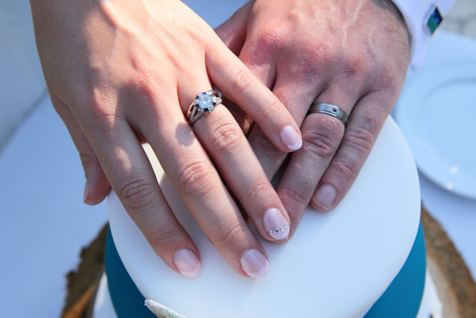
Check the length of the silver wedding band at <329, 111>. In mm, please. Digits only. 21
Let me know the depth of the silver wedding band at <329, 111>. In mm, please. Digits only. 243
